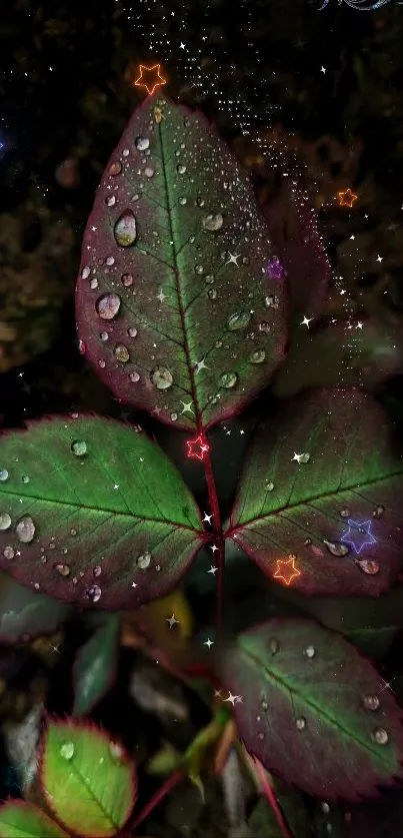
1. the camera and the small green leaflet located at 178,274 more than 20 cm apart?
No
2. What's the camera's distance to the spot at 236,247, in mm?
136 mm
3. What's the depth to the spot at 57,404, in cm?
15.3 cm
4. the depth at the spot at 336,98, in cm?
15.3 cm
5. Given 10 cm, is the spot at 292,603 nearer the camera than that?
No
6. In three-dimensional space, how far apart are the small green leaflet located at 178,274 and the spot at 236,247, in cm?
0.9 cm
